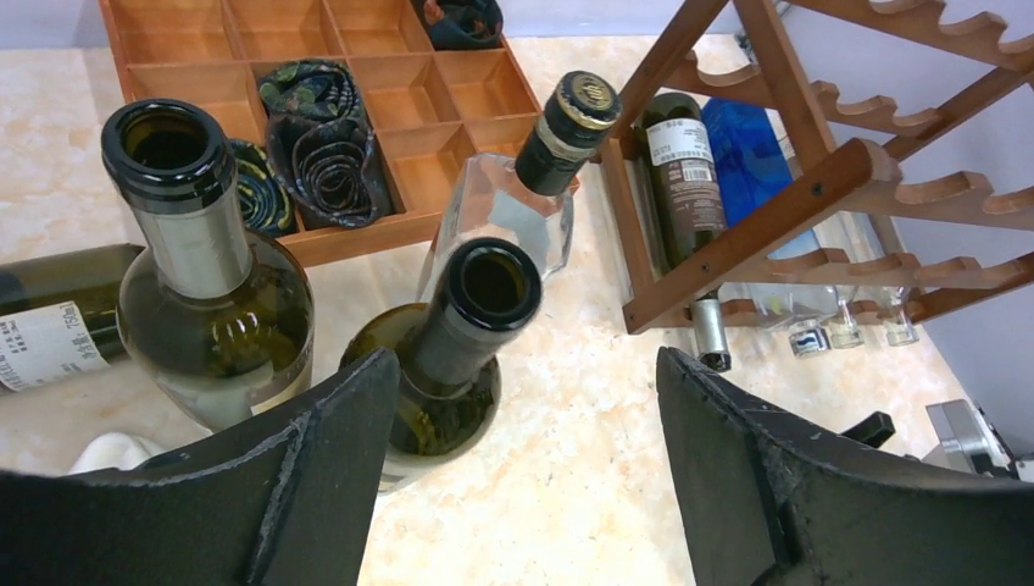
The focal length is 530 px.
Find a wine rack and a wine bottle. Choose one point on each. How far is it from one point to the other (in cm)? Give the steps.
Wine rack: at (849, 182), depth ≈ 30.6 cm
Wine bottle: at (59, 289), depth ≈ 29.6 cm
Offset in the image plane ≈ 45.9 cm
Depth offset = 30.6 − 29.6 = 1.0 cm
Straight-line distance = √(offset in the image plane² + depth offset²) = √(45.9² + 1.0²) = 45.9 cm
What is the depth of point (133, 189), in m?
0.129
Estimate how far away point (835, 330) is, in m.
0.590
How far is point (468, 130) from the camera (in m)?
0.491
